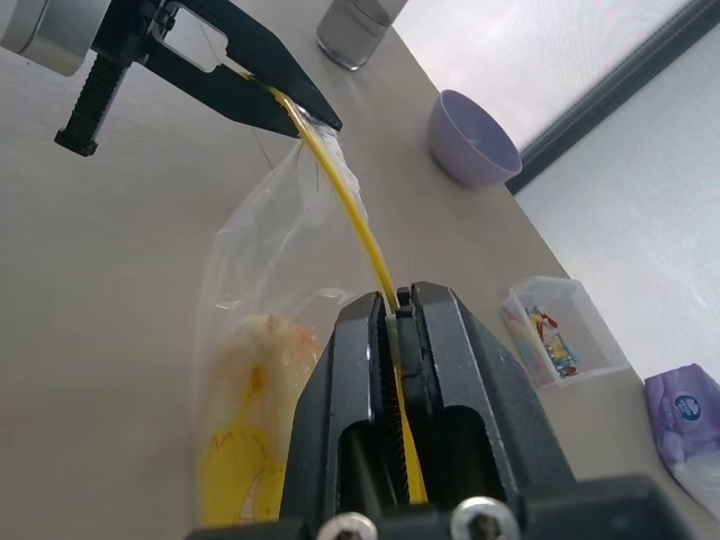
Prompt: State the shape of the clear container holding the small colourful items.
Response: It is a rectangular open-topped box with rounded corners.

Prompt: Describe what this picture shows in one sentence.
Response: Two black robotic grippers hold the yellow-edged top of a clear plastic bag above a grey surface, with a purple bowl, a glass, a small clear container and a purple packet nearby.

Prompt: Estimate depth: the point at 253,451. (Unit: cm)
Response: 15.3 centimeters

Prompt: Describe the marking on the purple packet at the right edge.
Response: A round dark blue logo with pale lettering

